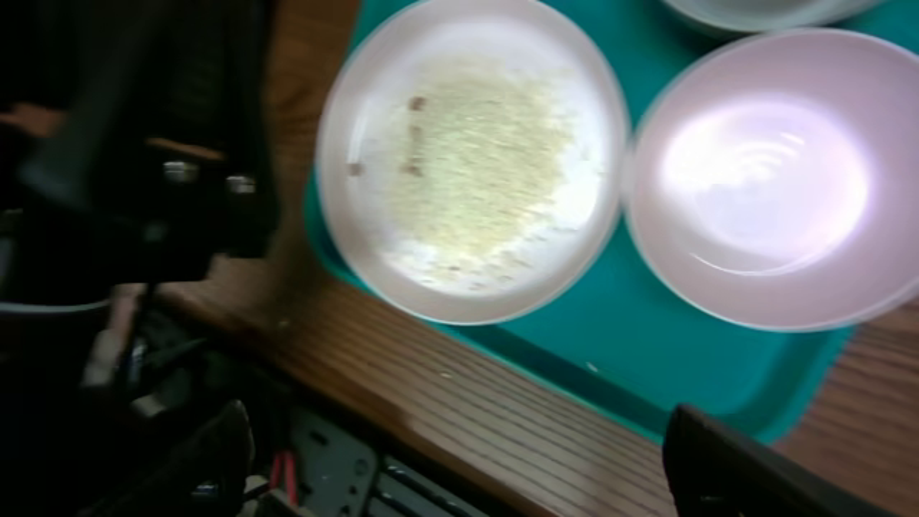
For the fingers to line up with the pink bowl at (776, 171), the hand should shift 15 cm to the right.
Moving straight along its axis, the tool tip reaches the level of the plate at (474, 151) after 19 cm.
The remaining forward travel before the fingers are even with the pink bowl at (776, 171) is 15 cm.
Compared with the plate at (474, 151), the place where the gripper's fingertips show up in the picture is lower.
